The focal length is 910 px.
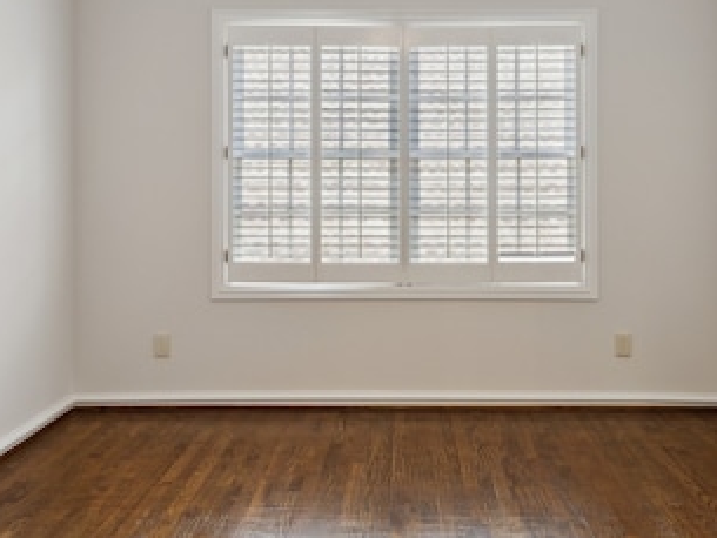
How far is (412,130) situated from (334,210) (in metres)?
0.59

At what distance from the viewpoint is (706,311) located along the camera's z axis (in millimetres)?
4792

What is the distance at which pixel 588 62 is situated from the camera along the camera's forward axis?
184 inches

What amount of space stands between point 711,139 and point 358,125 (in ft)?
6.16

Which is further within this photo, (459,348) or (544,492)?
(459,348)

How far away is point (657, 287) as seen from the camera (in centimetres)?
479

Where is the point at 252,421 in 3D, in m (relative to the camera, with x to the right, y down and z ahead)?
(-0.53, 0.76, 4.70)

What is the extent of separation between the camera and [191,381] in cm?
496

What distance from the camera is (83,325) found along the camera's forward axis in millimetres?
4951

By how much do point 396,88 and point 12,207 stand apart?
6.49ft

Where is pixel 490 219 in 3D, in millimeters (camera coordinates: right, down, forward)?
(704, -266, 4809)

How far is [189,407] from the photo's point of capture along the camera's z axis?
16.2 ft

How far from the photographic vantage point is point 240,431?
4517mm

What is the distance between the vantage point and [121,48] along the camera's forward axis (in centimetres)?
480

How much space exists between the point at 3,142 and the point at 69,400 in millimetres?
1529

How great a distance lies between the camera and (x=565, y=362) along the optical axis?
485cm

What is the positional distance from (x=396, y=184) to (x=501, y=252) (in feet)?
2.20

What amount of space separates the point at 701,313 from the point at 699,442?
2.76 ft

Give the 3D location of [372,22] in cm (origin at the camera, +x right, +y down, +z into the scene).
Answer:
(7, -131, 472)

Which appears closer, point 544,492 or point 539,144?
point 544,492
